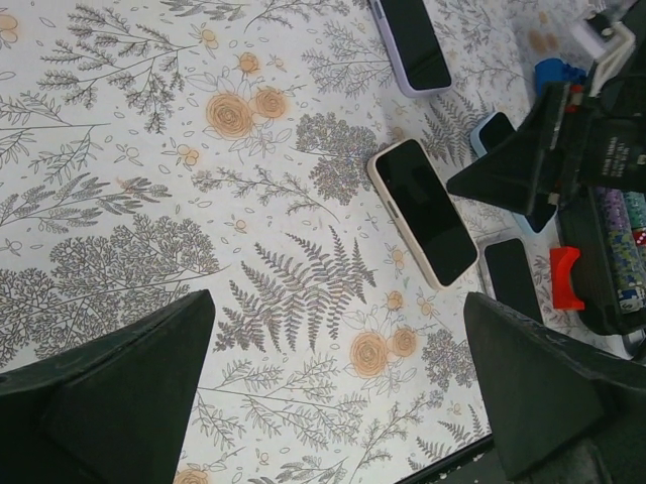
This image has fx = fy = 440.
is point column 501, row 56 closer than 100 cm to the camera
Yes
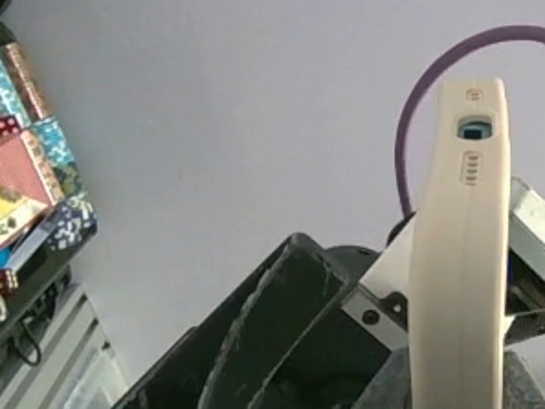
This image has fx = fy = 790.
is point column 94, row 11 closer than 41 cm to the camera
No
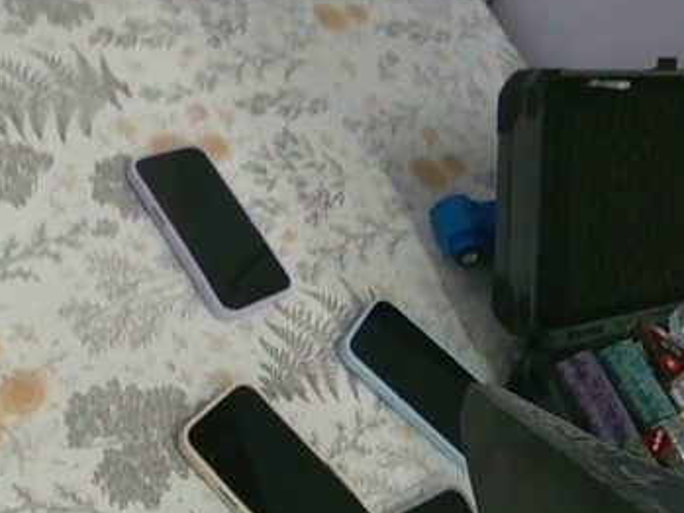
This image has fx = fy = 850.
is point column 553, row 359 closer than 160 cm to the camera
Yes
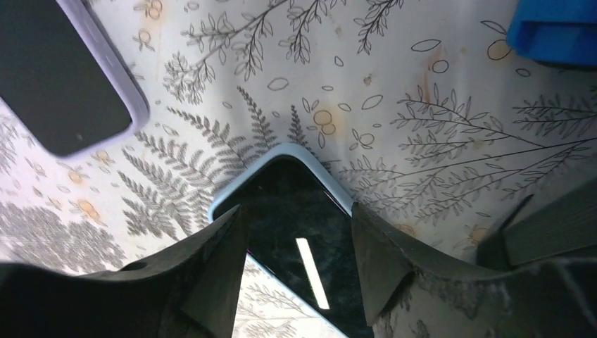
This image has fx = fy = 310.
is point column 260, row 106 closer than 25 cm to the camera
Yes
